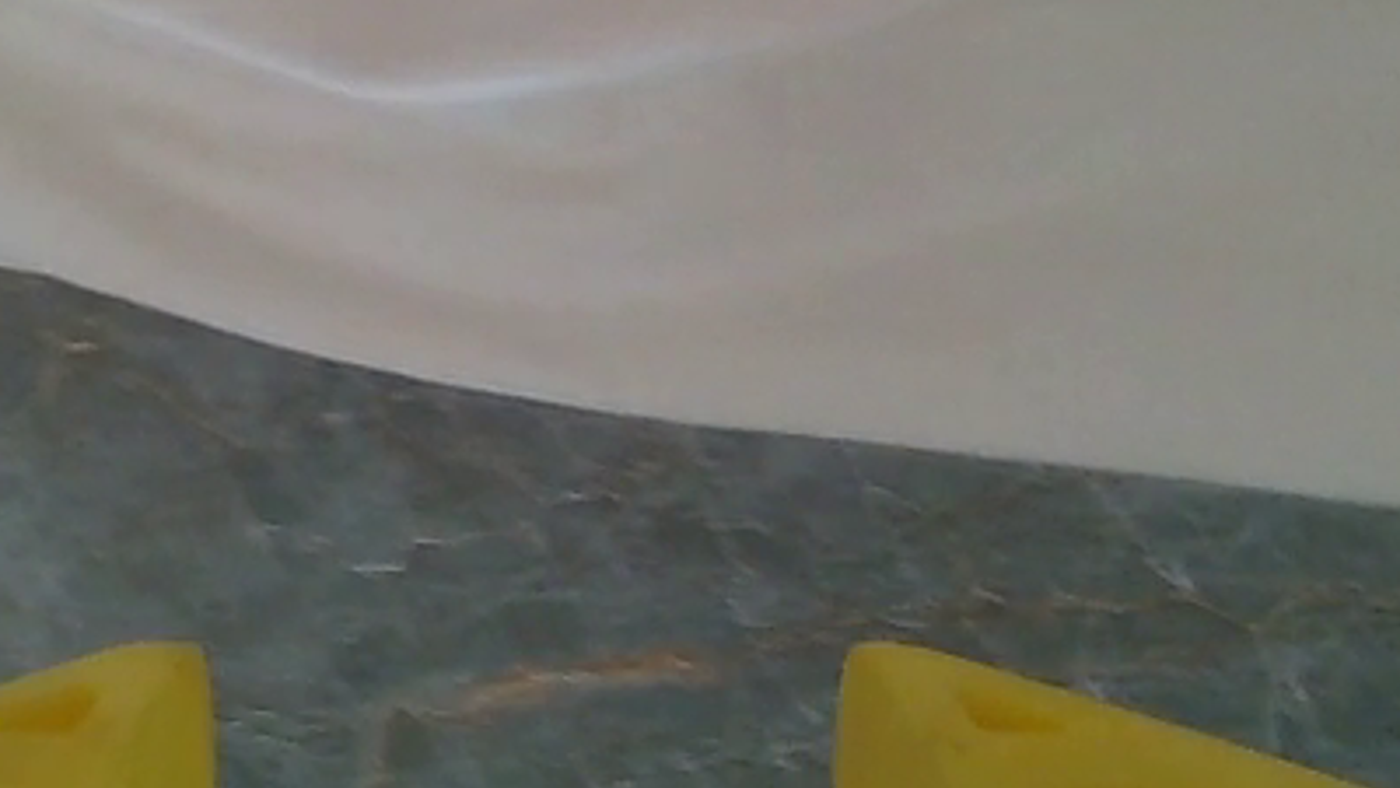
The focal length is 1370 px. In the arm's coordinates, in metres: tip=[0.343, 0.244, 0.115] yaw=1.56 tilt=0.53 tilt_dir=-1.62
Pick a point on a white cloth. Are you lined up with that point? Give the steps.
White cloth: at (1125, 99)
Where the gripper would land: (920, 200)
Error right in the image ≈ 0.021 m
Error up in the image ≈ 0.017 m
Image right, in the arm's axes = (cos(yaw), sin(yaw)) = (cos(1.56), sin(1.56)) = (0.011, 1.000)
Image up, in the arm's axes = (-sin(yaw), cos(yaw)) = (-1.000, 0.011)
Move = error right × image right + error up × image up = 0.021 × (0.011, 1.000) + 0.017 × (-1.000, 0.011) = (-0.017, 0.021) m
Target = tip + move = (0.343, 0.244) + (-0.017, 0.021) = (0.326, 0.265) m
Length of the move = √((-0.017)² + 0.021²) = 0.027 m
Lined up (within 0.02 m)? 0.027 ≥ 0.02, so no
